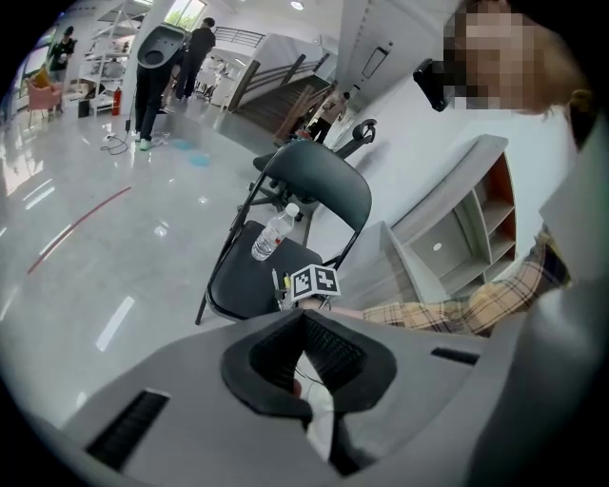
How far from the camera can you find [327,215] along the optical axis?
4.029 feet

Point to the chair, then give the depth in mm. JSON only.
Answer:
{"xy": [313, 181], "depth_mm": 480}

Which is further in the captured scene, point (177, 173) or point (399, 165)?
point (177, 173)

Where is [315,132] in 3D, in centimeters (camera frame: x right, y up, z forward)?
(28.3, 271.7, 304.5)

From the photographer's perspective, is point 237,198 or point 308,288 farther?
point 237,198

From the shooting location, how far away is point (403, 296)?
1.266ft

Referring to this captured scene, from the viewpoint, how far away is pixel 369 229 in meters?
0.605

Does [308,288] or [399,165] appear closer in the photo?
[308,288]

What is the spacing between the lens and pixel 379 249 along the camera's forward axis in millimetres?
539

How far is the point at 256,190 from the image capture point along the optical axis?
0.456 m

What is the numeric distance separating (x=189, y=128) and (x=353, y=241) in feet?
8.241

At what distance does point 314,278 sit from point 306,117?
4754 millimetres

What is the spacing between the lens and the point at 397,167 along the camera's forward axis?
0.639 meters

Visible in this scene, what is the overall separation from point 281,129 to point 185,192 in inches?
109.36

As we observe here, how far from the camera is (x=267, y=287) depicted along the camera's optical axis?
1.398 feet

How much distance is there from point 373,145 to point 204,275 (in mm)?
1648

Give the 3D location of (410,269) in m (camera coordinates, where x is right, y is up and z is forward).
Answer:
(0.339, -0.089, 0.390)

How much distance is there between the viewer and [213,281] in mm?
342
